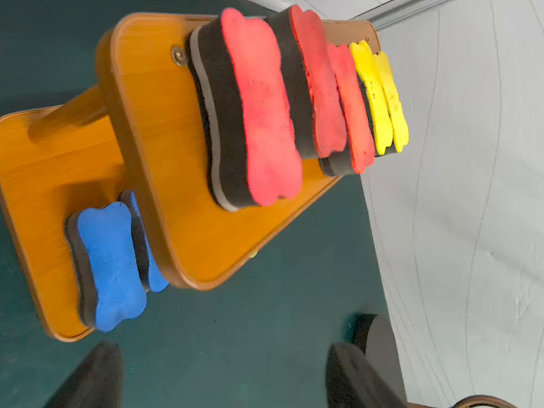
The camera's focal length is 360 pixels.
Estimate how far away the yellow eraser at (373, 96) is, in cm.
22.0
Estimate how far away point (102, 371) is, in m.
0.08
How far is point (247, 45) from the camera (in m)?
0.14
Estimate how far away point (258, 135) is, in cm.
13.3
